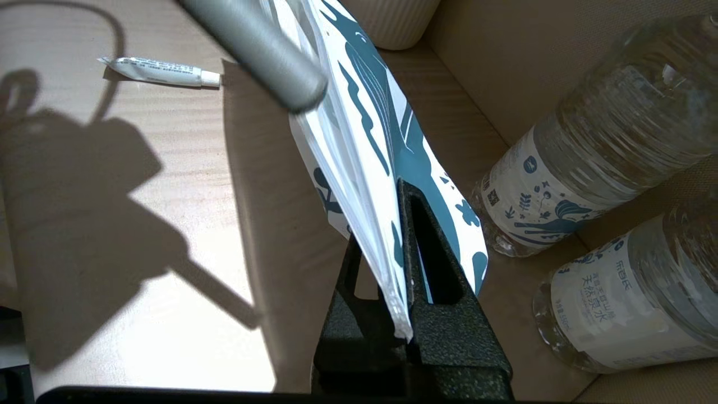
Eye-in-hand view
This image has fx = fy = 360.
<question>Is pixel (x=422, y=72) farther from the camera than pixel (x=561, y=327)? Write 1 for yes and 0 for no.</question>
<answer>1</answer>
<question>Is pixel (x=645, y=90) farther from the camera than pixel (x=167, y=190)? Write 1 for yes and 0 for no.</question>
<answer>0</answer>
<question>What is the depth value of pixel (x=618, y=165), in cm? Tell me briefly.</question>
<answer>18.1 cm.</answer>
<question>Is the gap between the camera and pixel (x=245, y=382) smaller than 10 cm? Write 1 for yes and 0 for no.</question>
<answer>0</answer>
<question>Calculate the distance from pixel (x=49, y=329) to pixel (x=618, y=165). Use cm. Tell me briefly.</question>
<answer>Looks like 28.6 cm.</answer>
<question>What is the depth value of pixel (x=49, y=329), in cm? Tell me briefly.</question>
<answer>It's 16.7 cm away.</answer>
